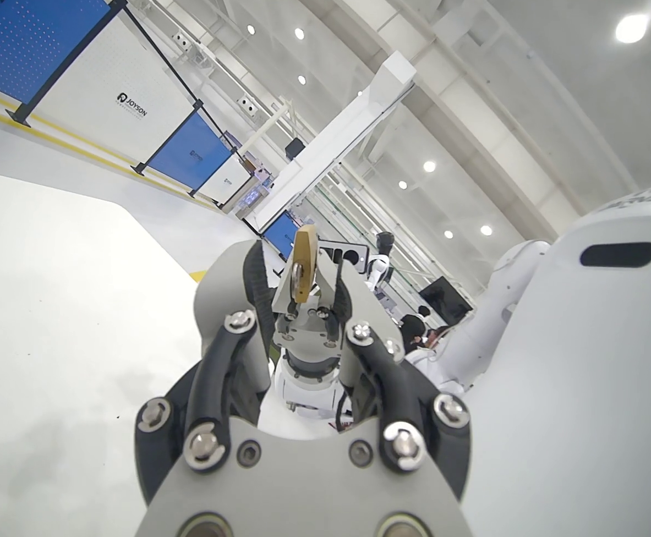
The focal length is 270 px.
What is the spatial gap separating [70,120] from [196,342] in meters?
2.84

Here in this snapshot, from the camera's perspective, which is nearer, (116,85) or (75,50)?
(75,50)

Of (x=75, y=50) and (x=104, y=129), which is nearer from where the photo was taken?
(x=75, y=50)

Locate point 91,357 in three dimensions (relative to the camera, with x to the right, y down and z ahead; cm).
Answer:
(-28.7, 11.0, 29.7)

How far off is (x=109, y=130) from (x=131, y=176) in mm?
483

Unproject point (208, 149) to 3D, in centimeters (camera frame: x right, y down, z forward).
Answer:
(-178.5, -181.8, 391.3)

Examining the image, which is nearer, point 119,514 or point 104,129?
point 119,514

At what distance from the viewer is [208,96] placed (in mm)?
5794

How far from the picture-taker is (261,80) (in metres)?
6.32

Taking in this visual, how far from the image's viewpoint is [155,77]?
2.34 m

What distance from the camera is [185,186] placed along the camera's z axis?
14.013 feet

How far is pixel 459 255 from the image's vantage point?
7379 mm

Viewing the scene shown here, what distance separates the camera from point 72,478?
19.5 centimetres

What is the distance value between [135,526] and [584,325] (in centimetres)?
43.4

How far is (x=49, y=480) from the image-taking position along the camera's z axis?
181 mm

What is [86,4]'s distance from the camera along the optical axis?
1.44m

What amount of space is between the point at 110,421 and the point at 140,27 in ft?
9.61
